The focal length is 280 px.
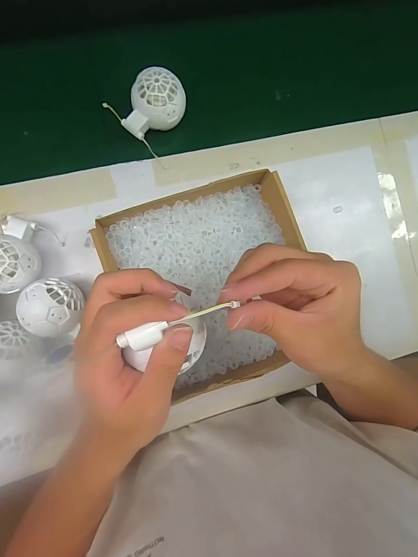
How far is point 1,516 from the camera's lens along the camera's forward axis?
0.305 meters

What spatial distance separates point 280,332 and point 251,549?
6.05 inches

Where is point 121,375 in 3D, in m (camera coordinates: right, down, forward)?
(-0.054, 0.060, 0.174)

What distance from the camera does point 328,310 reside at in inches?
7.09

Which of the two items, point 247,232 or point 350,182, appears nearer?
point 247,232

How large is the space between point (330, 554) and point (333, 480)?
2.00 inches

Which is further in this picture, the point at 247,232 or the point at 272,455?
the point at 247,232

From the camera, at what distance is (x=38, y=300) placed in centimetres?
28.2

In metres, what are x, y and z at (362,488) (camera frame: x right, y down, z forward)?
(0.113, 0.155, 0.206)

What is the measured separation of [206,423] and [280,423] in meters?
0.095

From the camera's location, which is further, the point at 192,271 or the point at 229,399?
the point at 229,399

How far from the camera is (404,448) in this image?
0.788ft

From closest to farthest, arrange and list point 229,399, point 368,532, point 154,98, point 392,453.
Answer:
point 368,532, point 392,453, point 154,98, point 229,399

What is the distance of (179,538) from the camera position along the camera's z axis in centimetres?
21.7

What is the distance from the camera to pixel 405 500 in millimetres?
194

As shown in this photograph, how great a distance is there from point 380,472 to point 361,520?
0.050m

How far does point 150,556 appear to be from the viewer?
0.211 m

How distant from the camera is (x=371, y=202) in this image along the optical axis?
397 millimetres

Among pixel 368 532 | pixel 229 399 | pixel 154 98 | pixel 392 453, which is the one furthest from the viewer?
pixel 229 399

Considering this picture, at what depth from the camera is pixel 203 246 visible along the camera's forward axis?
0.331 metres

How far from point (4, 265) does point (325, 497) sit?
1.137 ft

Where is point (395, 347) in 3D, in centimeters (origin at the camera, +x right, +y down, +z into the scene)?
(26.2, 9.6, 39.2)

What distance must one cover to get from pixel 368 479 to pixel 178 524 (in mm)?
155
